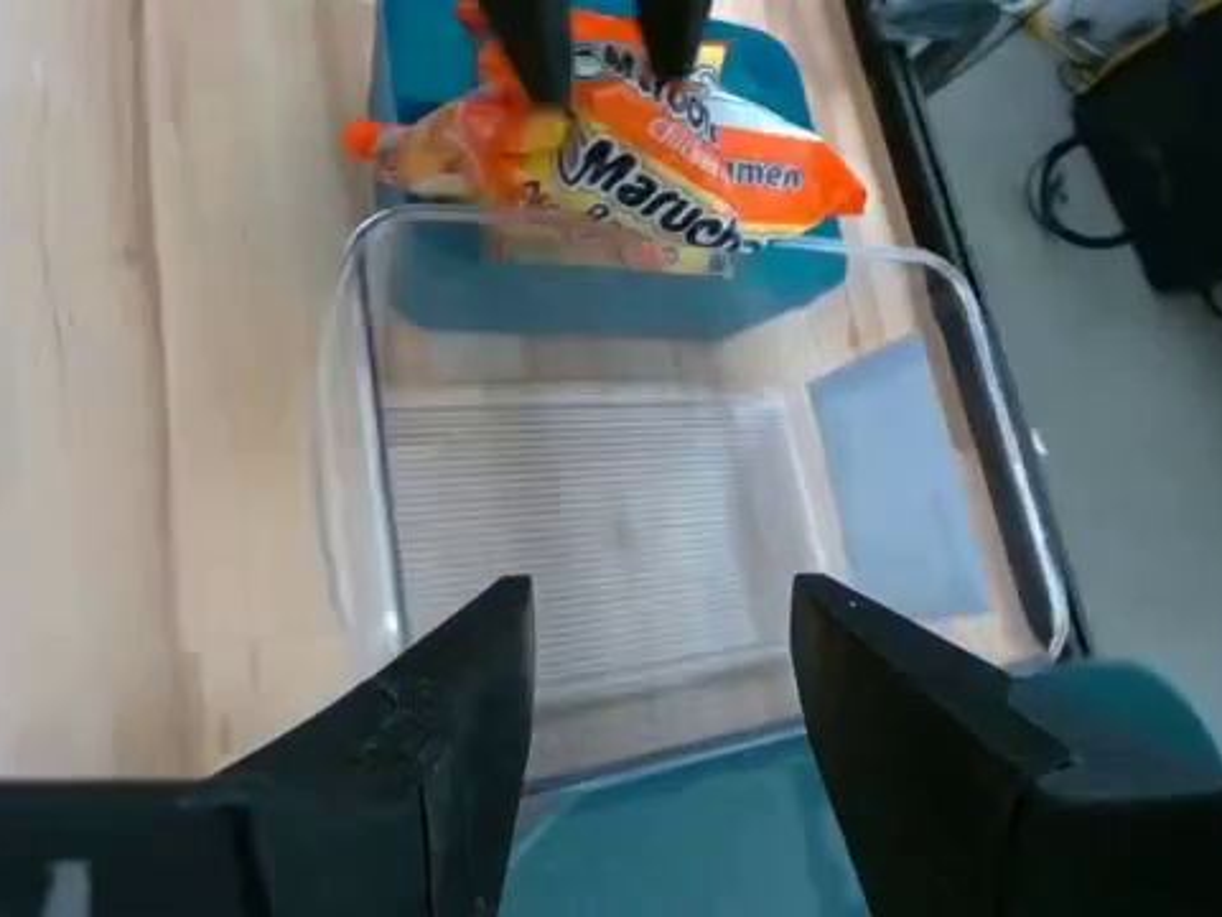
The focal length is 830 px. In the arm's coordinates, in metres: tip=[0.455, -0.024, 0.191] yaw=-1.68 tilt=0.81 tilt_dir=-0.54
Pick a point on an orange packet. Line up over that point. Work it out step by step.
Orange packet: at (614, 156)
Where the gripper would land: (389, 708)
Offset right in the image ≈ 0.021 m
Offset up in the image ≈ 0.130 m
Image right, in the arm's axes = (cos(yaw), sin(yaw)) = (cos(-1.68), sin(-1.68)) = (-0.109, -0.994)
Image up, in the arm's axes = (-sin(yaw), cos(yaw)) = (0.994, -0.109)
Move = offset right * image right + offset up * image up = 0.021 * (-0.109, -0.994) + 0.130 * (0.994, -0.109) = (0.127, -0.035) m
New position = tip + move = (0.455, -0.024) + (0.127, -0.035) = (0.582, -0.059) m
Distance to move = sqrt(0.127^2 + (-0.035)^2) = 0.132 m
Lined up to begin with (within 0.02 m)? 0.132 >= 0.02, so no
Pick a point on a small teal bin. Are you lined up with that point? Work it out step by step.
Small teal bin: at (767, 268)
Where the gripper would land: (389, 708)
Offset right in the image ≈ 0.114 m
Offset up in the image ≈ 0.159 m
Image right, in the arm's axes = (cos(yaw), sin(yaw)) = (cos(-1.68), sin(-1.68)) = (-0.109, -0.994)
Image up, in the arm's axes = (-sin(yaw), cos(yaw)) = (0.994, -0.109)
Move = offset right * image right + offset up * image up = 0.114 * (-0.109, -0.994) + 0.159 * (0.994, -0.109) = (0.146, -0.131) m
New position = tip + move = (0.455, -0.024) + (0.146, -0.131) = (0.601, -0.155) m
Distance to move = sqrt(0.146^2 + (-0.131)^2) = 0.196 m
Lined up (within 0.02 m)? 0.196 >= 0.02, so no
